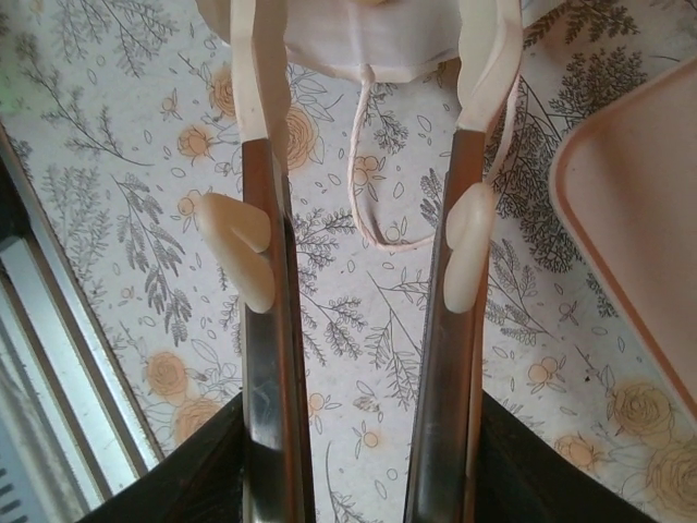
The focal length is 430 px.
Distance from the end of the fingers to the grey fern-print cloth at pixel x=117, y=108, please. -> 0.257 m.
